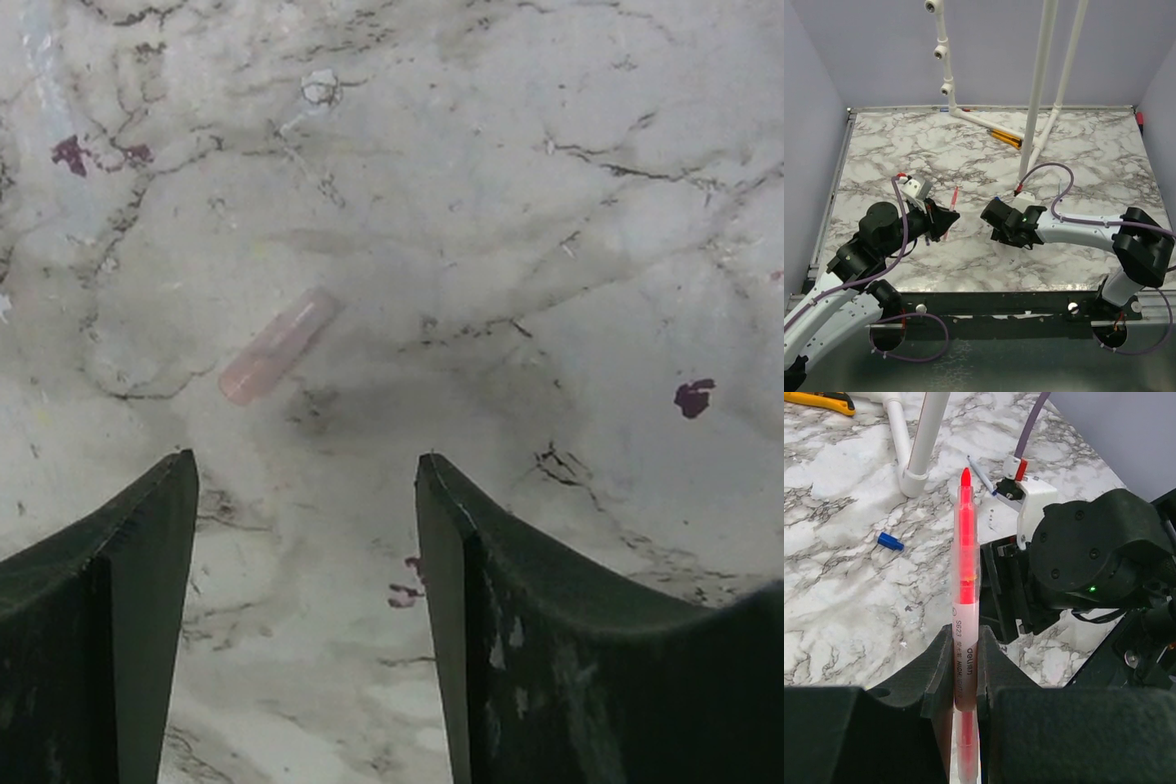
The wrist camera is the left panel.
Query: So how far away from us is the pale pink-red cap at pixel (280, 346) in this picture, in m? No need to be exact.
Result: Somewhere near 0.17 metres.
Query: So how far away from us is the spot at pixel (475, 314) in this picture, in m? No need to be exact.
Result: Somewhere near 0.16 metres.
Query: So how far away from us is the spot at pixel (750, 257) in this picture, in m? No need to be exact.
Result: Somewhere near 0.15 metres.
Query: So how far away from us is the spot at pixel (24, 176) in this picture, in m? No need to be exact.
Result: Somewhere near 0.16 metres.
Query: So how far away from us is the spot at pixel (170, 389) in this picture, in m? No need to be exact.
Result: Somewhere near 0.18 metres.
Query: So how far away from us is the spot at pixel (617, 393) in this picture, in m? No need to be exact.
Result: Somewhere near 0.16 metres.
